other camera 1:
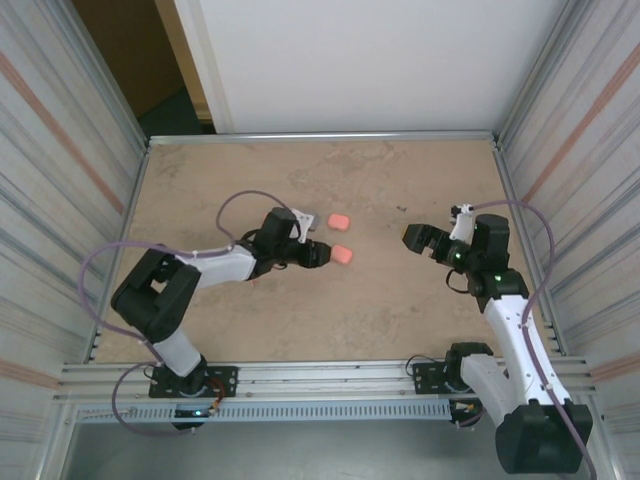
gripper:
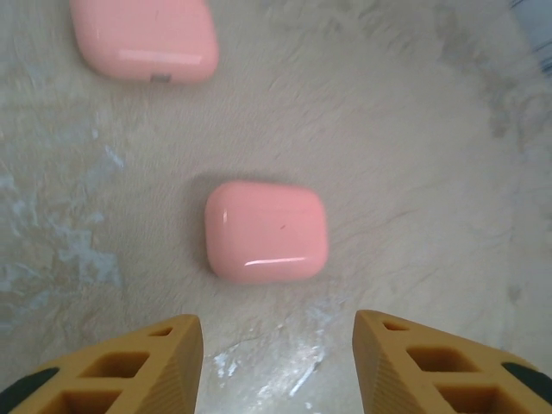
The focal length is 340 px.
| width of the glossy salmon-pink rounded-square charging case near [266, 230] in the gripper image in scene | 5.7 centimeters |
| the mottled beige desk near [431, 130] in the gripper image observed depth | 26.8 centimeters |
